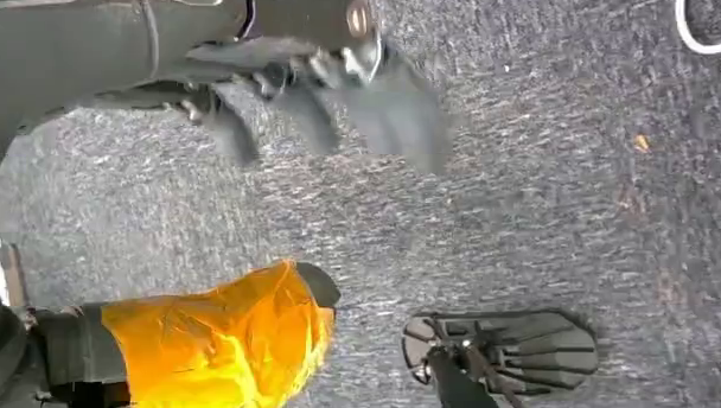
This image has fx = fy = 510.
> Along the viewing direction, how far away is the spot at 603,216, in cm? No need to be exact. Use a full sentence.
The camera sees the spot at 603,216 at a depth of 55 cm.
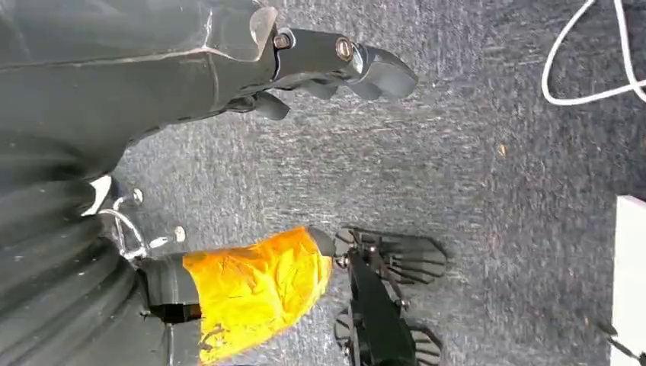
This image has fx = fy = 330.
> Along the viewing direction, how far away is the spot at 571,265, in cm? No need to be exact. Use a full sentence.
The camera sees the spot at 571,265 at a depth of 51 cm.
